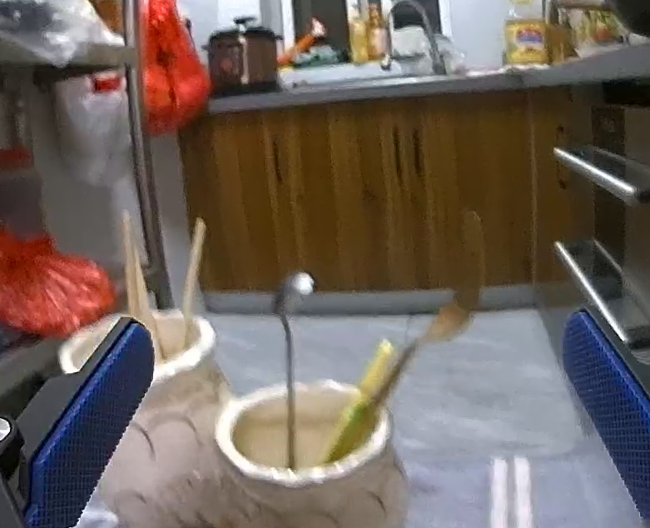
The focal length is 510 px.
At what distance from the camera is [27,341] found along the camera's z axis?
64.8 cm

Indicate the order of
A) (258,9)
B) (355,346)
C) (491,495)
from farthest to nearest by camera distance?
(258,9) > (355,346) > (491,495)

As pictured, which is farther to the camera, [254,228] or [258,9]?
[258,9]

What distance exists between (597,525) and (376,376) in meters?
0.163

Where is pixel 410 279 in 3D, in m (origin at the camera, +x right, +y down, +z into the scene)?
(0.284, 0.054, 1.702)

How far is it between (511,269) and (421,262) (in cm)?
30.2

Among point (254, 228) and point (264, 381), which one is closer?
point (264, 381)

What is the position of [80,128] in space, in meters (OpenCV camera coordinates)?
(-0.542, -0.275, 1.006)

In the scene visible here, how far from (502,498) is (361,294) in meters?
1.479

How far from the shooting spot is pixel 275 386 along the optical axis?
55.24 inches

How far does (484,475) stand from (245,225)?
153.8 cm

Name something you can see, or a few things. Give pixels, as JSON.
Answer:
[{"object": "thin silver-handled spoon", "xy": [290, 358]}]

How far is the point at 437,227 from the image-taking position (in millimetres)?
1625

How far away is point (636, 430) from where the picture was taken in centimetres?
7.5

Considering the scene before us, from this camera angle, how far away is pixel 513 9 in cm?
164.7

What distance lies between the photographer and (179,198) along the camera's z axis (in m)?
1.763

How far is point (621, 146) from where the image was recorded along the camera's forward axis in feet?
2.209

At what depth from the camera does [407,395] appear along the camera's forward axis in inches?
51.28
